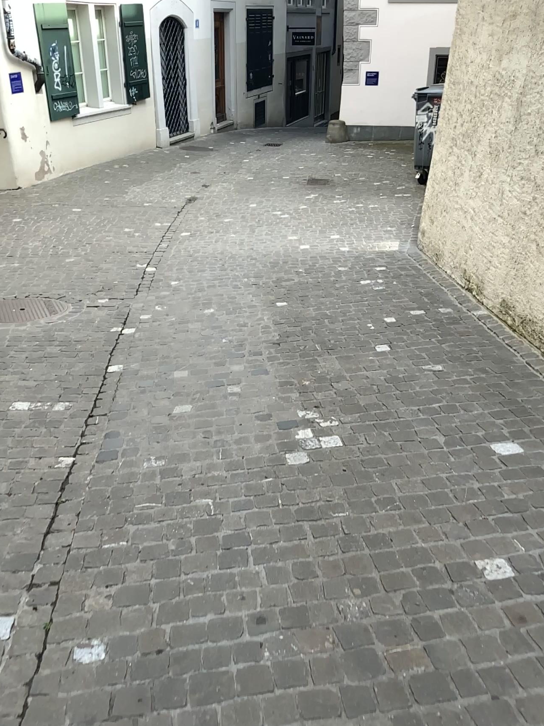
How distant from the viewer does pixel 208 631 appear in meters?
2.00

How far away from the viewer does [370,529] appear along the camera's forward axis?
8.04 feet

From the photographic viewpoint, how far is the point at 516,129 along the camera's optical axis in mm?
4229

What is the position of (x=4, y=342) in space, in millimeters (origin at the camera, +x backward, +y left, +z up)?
(-4556, 1810, 140)

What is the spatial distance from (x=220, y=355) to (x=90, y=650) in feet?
8.15

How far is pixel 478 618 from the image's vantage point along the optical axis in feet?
6.57

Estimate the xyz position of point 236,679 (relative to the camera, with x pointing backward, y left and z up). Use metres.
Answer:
(-1.82, 0.09, -0.85)

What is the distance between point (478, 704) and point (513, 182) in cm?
340

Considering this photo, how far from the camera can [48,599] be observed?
2.16 metres

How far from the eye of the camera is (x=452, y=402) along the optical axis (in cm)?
342

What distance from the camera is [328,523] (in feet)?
8.20

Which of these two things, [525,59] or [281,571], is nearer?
[281,571]

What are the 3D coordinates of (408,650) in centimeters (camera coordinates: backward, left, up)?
(-189, -38, -80)

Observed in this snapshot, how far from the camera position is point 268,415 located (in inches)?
134

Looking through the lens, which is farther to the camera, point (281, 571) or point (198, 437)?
point (198, 437)

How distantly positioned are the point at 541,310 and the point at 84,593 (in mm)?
2911

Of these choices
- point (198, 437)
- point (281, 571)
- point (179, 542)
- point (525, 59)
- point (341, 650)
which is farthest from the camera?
point (525, 59)

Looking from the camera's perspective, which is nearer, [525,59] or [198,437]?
[198,437]

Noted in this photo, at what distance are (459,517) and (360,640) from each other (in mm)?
743

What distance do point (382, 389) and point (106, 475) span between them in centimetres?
152

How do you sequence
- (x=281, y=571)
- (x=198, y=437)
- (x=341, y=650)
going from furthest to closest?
1. (x=198, y=437)
2. (x=281, y=571)
3. (x=341, y=650)

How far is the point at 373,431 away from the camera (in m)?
3.17

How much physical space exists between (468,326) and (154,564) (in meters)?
2.94
